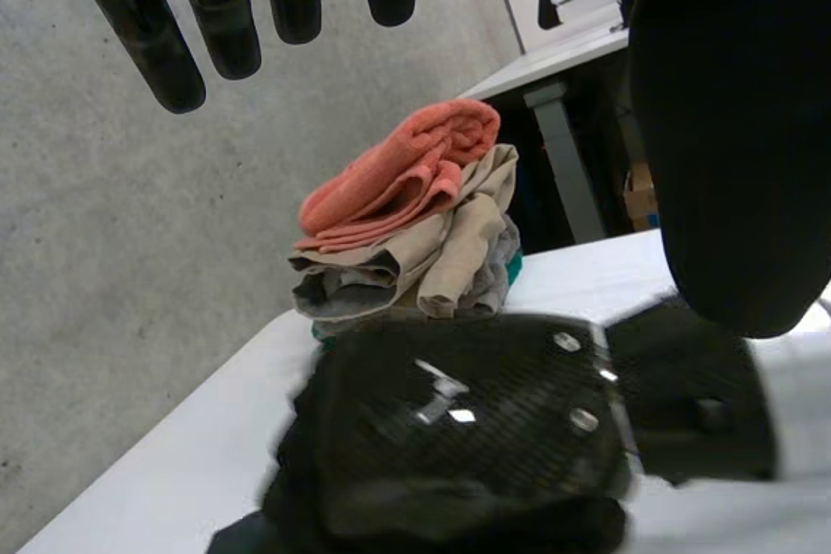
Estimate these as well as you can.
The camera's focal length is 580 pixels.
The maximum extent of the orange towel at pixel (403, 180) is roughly 23.1 centimetres.
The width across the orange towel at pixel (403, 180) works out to 8.7 centimetres.
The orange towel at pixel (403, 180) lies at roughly 53.8 centimetres from the camera.
